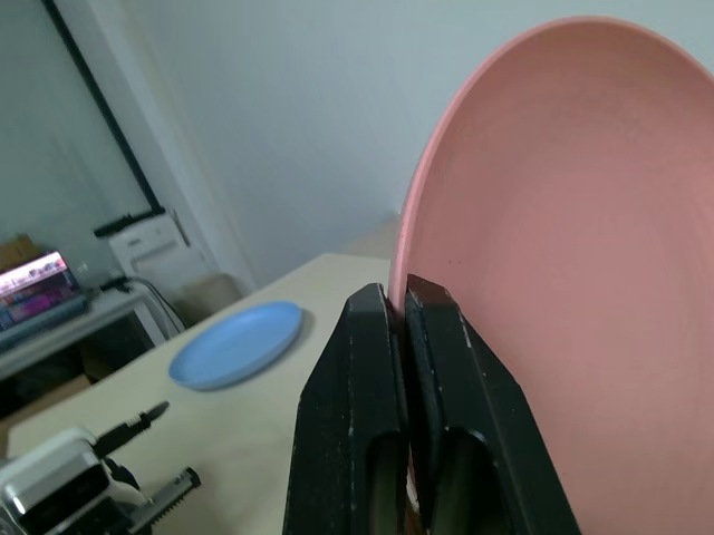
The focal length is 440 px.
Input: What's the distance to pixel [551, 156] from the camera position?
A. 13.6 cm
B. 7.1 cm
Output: A. 13.6 cm
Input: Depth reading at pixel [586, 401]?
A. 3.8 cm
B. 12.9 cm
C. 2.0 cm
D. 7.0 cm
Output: B. 12.9 cm
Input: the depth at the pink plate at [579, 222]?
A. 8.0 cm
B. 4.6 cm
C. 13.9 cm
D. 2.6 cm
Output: C. 13.9 cm
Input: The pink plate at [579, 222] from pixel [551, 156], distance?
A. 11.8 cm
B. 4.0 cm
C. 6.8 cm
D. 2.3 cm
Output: D. 2.3 cm
